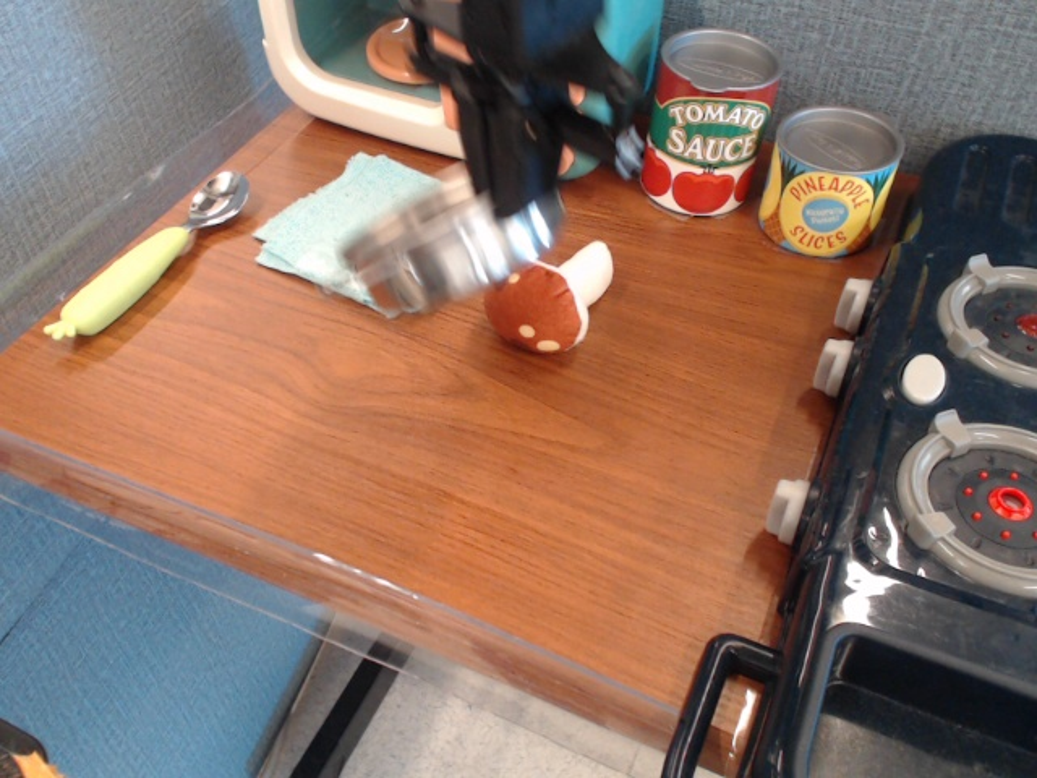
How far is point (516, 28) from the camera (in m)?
0.315
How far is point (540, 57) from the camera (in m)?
0.327
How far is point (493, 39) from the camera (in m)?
0.325
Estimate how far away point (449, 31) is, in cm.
34.2
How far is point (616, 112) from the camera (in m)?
0.319
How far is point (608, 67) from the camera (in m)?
0.321
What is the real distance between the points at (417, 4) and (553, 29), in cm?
6.0
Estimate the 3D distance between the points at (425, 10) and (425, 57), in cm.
1.8
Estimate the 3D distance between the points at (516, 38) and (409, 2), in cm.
6.2
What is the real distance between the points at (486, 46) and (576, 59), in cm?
3.0
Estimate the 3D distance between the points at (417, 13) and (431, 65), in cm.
2.1
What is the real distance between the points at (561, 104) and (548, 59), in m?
0.018
